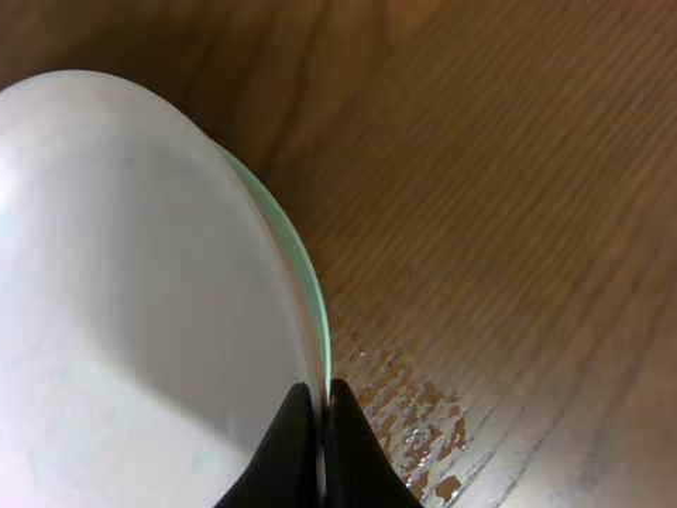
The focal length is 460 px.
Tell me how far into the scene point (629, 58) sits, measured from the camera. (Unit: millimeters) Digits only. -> 186
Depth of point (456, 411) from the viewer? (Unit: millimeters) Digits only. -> 182
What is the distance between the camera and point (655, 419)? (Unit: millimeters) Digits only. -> 183
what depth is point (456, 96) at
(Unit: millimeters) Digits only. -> 185
